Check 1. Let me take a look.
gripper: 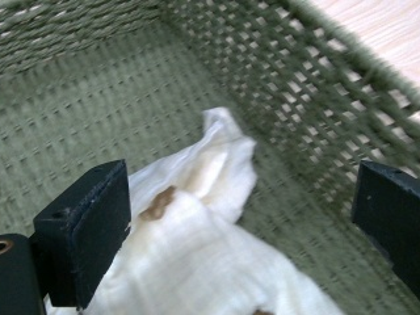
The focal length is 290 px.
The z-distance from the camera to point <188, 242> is 0.178 m.
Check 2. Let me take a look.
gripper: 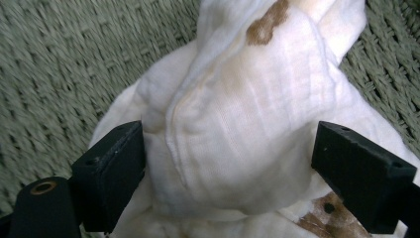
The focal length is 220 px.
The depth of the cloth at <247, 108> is 0.086 m.
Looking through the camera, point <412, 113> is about 0.125 m away.
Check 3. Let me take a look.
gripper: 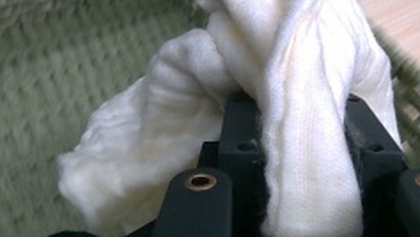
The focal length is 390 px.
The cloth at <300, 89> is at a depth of 0.084 m.
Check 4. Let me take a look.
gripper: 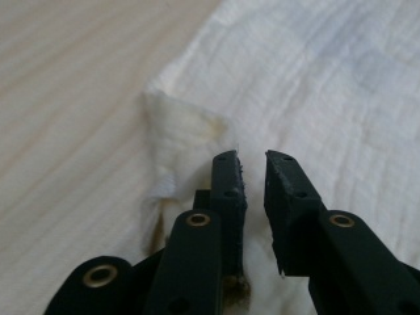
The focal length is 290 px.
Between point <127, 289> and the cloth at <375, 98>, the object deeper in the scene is the cloth at <375, 98>.
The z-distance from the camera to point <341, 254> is 0.058 m.
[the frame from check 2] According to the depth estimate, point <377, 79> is 0.127 m from the camera.
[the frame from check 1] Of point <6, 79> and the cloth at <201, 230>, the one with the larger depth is point <6, 79>.
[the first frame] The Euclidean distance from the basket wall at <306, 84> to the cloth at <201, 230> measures 0.110 m.
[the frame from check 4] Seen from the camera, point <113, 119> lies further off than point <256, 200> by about 0.036 m.
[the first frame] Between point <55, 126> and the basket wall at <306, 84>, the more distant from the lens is point <55, 126>.
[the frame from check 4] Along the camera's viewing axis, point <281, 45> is 0.165 m out.
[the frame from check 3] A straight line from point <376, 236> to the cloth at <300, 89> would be 0.035 m long.
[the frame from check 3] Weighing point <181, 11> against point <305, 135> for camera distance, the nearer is point <305, 135>.
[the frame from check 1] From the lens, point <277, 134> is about 0.221 m away.
